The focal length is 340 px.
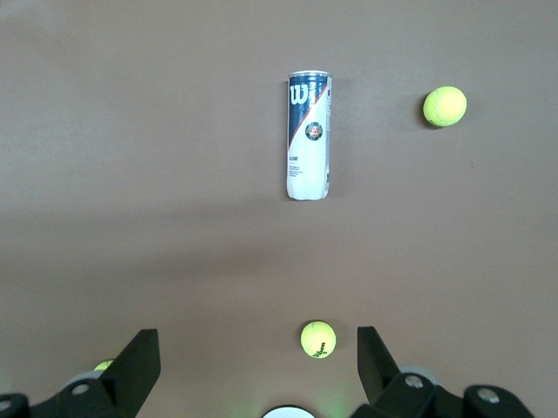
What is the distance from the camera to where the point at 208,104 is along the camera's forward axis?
61.3 cm

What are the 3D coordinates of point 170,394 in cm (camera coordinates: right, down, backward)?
(-24.2, 40.2, -73.2)

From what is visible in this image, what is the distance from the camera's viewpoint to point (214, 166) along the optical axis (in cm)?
63.4

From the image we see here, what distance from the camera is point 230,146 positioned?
24.66 inches

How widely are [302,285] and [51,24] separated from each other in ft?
2.18

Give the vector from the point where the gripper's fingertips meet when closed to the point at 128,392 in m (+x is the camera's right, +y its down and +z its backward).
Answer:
(-0.045, 0.006, 0.043)

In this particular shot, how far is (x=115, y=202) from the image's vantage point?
0.65 meters

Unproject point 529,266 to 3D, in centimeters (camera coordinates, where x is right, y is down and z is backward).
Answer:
(47.8, 10.7, -64.3)

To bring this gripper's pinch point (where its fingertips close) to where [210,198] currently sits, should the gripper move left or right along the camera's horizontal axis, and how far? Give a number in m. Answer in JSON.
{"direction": "left", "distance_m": 0.124}

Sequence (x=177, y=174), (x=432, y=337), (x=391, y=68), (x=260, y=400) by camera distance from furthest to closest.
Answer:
(x=260, y=400), (x=432, y=337), (x=177, y=174), (x=391, y=68)

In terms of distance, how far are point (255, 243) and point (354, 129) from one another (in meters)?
0.28

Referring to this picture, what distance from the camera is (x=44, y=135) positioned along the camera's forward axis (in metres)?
0.63

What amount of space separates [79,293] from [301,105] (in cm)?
58.4

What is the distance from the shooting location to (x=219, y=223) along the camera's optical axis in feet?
2.15

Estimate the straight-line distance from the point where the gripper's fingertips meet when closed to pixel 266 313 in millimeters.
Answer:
543

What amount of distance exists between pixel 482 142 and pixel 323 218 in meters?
0.32

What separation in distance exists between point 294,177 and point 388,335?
38.4cm

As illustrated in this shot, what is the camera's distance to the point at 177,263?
0.67 metres

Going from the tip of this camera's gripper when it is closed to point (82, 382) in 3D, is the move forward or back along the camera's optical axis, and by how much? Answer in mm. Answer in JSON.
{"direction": "back", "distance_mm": 54}

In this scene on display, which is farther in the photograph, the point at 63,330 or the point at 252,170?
the point at 63,330

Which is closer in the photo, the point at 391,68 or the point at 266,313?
the point at 391,68

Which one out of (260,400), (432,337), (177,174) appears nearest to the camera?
(177,174)

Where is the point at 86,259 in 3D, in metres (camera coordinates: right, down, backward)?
(-0.395, 0.101, -0.680)

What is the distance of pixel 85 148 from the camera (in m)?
0.64

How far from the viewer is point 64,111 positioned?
2.048 feet

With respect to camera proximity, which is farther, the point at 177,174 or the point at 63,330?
the point at 63,330

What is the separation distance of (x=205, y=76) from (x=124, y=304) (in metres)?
0.48
